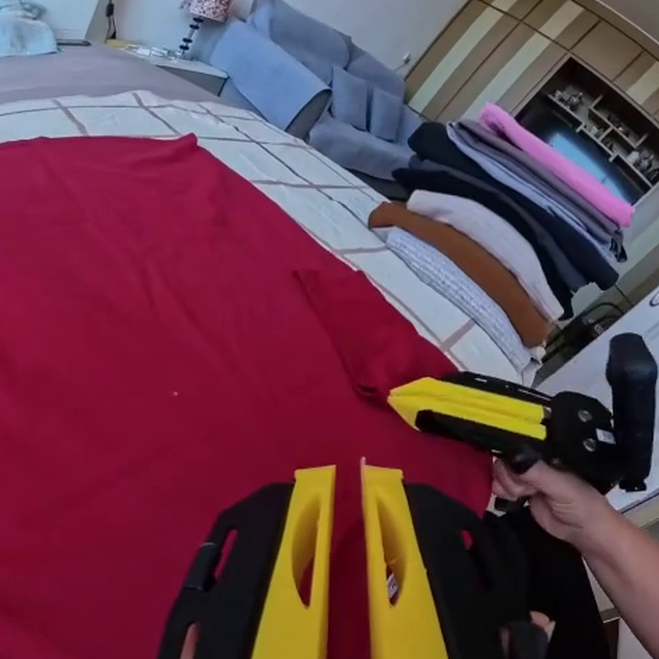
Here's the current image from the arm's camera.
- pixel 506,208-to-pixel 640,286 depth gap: 2.189 metres.
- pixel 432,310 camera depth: 0.550 metres.
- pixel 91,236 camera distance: 0.318 metres.
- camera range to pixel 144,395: 0.220 metres.
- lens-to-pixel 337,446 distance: 0.269 metres.
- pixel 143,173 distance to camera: 0.454 metres.
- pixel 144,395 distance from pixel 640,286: 3.676 metres.
